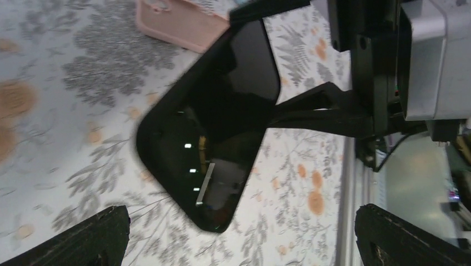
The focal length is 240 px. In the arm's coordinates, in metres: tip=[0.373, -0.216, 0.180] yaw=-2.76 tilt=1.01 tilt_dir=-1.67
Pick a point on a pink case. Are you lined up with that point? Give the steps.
Pink case: pixel (174, 20)
Spot straight below the gripper: (211, 222)
Gap right in the image ≈ 0.010 m, ignoring height (the point only appears left of the landing spot because of the viewpoint)
Gap up in the image ≈ 0.266 m
Image right, in the arm's axes = (cos(yaw), sin(yaw)) = (cos(-2.76), sin(-2.76)) = (-0.928, -0.372)
Image up, in the arm's axes = (-sin(yaw), cos(yaw)) = (0.372, -0.928)
Move = gap right × image right + gap up × image up = 0.010 × (-0.928, -0.372) + 0.266 × (0.372, -0.928) = (0.090, -0.251) m
Goal = tip + move = (0.373, -0.216) + (0.090, -0.251) = (0.463, -0.467) m
Length of the move = √(0.090² + (-0.251)²) = 0.267 m
Lined up (within 0.02 m)? 0.267 ≥ 0.02, so no
